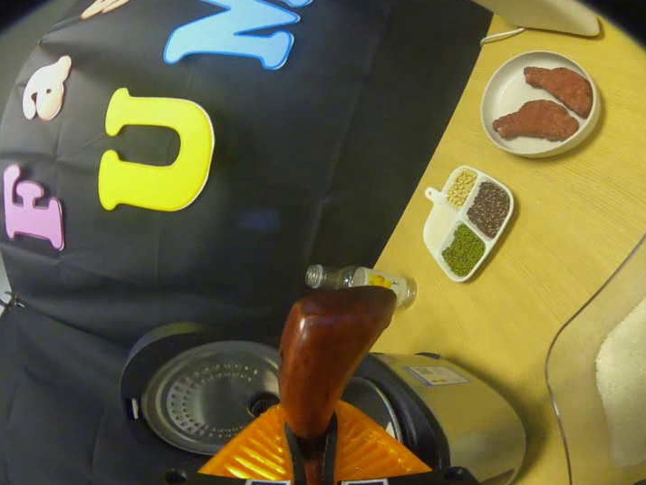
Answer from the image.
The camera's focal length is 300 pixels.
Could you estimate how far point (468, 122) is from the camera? 456 millimeters.
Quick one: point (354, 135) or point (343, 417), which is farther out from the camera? Point (354, 135).
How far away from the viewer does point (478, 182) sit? 386 millimeters.
